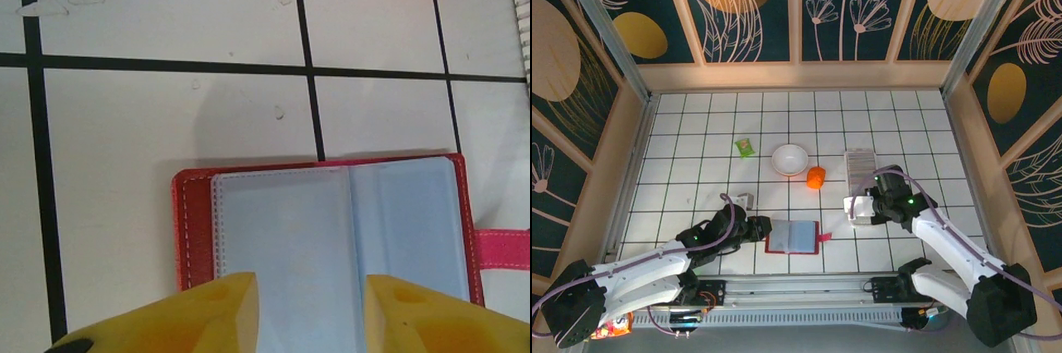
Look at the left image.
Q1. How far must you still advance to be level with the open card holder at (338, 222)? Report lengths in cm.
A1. 7.2 centimetres.

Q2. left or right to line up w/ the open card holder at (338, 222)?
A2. Right.

